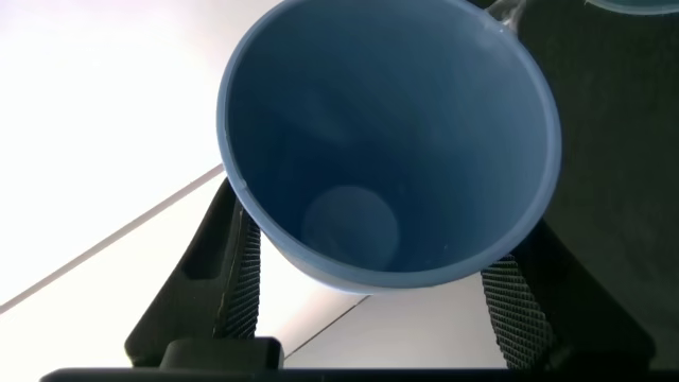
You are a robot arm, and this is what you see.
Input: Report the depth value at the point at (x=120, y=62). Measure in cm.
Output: 44.9 cm
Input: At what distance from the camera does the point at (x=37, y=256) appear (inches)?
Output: 19.8 in
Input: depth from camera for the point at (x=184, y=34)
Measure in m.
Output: 0.460 m
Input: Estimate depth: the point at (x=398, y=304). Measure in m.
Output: 0.592 m
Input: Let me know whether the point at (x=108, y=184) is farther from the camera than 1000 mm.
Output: no
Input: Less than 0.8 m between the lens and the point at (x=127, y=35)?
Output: yes
